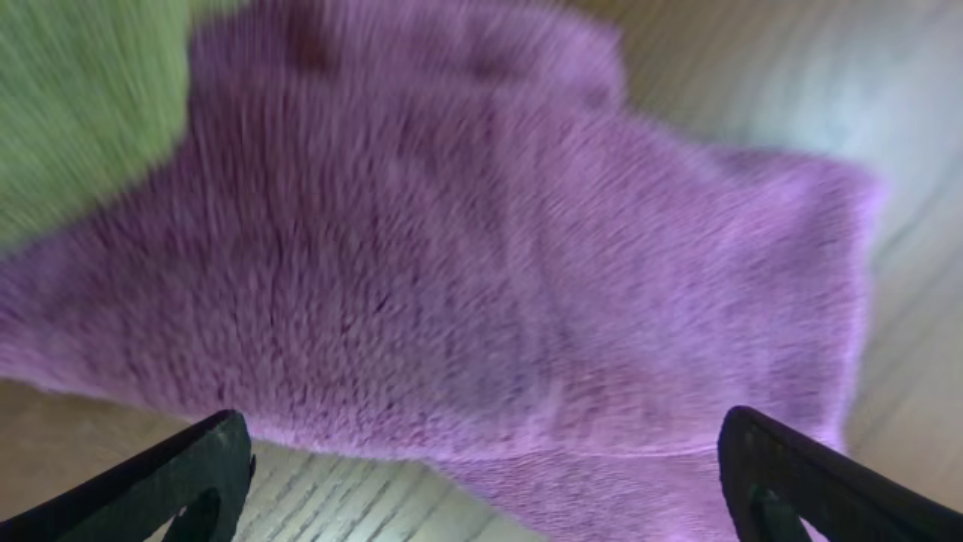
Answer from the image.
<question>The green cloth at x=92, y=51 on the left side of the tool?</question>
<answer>Yep.</answer>
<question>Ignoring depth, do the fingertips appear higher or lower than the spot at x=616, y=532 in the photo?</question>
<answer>Higher.</answer>
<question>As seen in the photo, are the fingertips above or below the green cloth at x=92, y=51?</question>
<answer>Below.</answer>
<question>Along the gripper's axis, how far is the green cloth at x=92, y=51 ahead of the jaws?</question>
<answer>13 millimetres.</answer>
